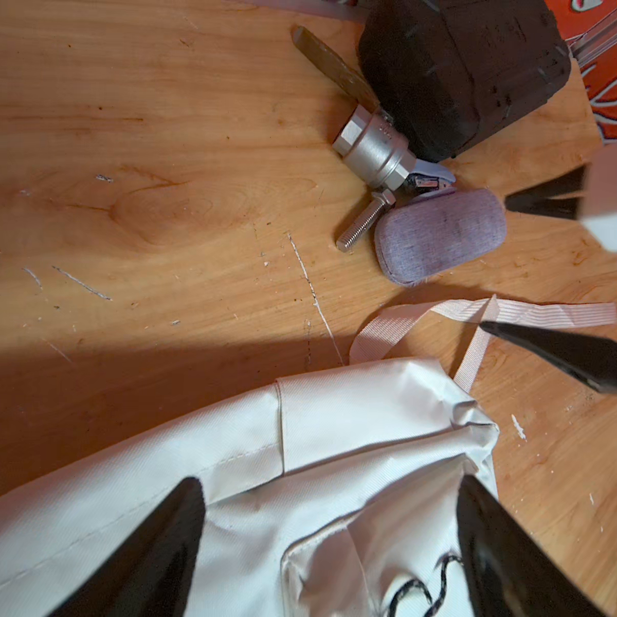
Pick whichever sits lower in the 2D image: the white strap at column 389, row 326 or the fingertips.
the fingertips

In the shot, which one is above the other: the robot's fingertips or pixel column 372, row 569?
the robot's fingertips

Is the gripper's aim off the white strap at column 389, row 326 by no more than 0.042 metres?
no

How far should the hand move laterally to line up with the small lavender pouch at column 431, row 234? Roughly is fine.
right: 0.09 metres

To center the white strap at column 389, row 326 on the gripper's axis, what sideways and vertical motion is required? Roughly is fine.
right: 0.06 metres, down: 0.07 metres

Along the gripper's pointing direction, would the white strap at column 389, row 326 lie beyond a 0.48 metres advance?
no

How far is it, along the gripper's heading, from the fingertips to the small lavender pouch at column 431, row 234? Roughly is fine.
approx. 0.22 metres

